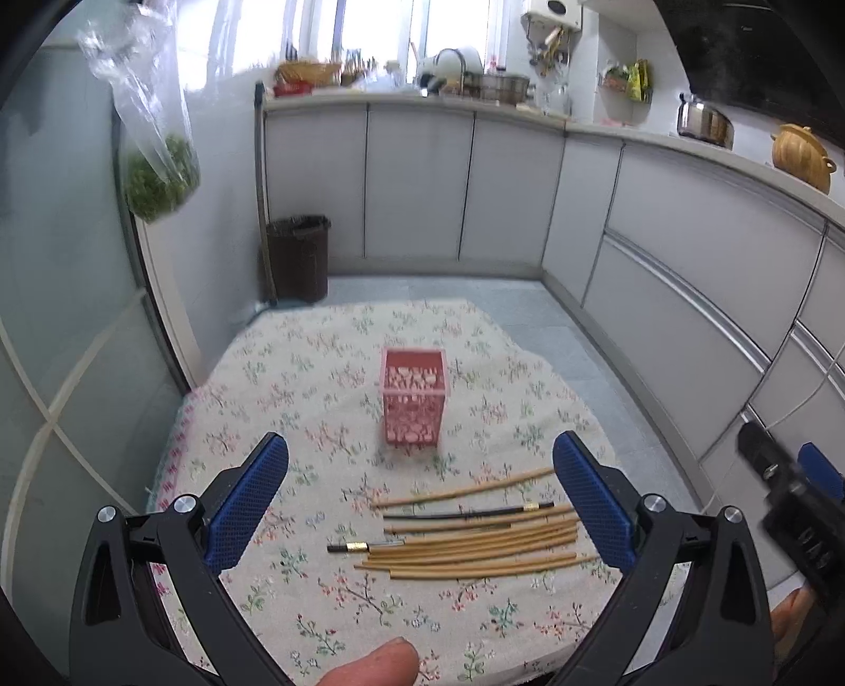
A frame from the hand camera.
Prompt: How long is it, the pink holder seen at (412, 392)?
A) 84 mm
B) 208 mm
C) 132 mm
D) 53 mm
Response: C)

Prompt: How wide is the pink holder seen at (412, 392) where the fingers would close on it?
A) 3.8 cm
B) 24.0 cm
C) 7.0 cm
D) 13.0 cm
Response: C)

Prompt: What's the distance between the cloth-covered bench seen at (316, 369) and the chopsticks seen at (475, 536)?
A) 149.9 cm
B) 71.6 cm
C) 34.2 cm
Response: C)

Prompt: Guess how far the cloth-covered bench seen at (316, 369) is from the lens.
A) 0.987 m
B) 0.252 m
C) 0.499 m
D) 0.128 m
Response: C)

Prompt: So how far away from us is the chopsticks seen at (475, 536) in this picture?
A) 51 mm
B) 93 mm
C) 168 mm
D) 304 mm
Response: D)

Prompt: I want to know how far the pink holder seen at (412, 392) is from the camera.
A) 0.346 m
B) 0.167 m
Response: A)

